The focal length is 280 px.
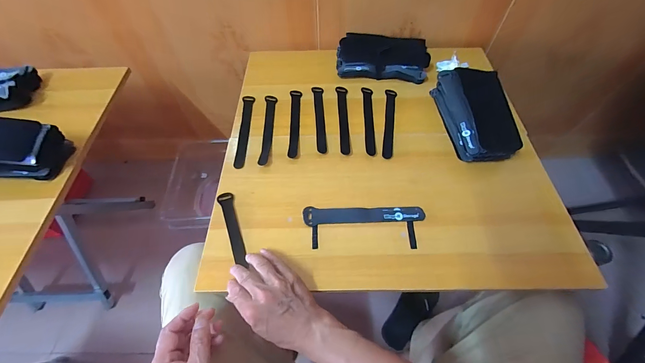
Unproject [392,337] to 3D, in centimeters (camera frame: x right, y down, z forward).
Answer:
(20.3, 45.3, 81.3)

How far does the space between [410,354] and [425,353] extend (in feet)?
0.157

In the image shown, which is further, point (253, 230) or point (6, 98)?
point (6, 98)

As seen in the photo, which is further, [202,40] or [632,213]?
[632,213]

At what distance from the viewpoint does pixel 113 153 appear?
1147 millimetres

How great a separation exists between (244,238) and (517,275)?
500 mm

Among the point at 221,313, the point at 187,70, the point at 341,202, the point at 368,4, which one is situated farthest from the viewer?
the point at 187,70

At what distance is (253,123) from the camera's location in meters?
0.585

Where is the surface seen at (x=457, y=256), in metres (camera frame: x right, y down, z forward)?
(0.200, 0.111, 0.414)

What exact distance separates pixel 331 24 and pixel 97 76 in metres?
0.592

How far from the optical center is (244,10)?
665 mm

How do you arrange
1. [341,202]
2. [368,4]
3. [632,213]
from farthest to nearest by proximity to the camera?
[632,213]
[368,4]
[341,202]

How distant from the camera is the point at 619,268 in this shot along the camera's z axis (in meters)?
0.840

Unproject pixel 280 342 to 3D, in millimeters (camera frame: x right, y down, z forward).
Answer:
(-53, 200, 348)

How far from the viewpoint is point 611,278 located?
0.847 meters

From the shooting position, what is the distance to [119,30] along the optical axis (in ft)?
2.341

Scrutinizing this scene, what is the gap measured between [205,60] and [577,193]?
1.471 meters

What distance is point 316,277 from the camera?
41.6 centimetres

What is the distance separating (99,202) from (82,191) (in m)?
0.249

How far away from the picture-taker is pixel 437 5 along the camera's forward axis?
0.638m

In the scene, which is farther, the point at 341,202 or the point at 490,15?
the point at 490,15

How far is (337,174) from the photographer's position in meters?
0.516

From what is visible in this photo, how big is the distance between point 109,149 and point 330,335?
3.978 feet
